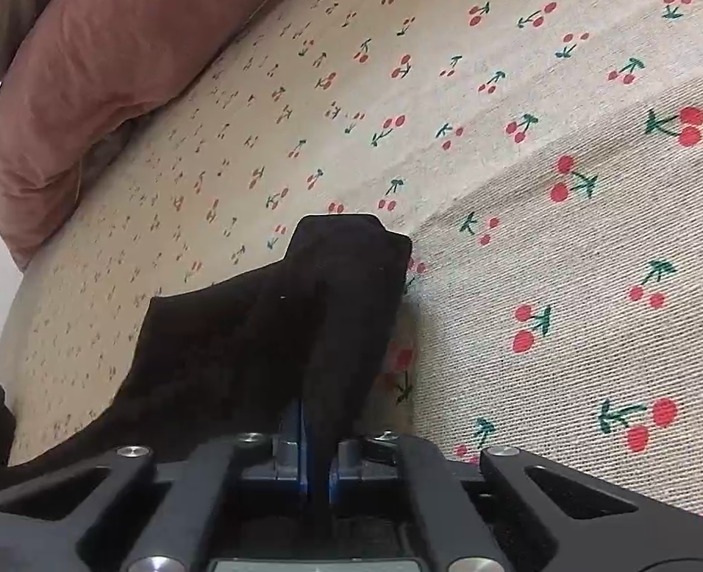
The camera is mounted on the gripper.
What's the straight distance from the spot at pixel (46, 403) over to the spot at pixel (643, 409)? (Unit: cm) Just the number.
49.8
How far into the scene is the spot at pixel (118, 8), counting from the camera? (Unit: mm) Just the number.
414
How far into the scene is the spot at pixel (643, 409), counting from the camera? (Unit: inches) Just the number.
4.1
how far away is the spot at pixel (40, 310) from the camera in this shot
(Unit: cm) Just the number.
59.5
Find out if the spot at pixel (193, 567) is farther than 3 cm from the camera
yep
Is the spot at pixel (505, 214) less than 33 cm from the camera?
yep
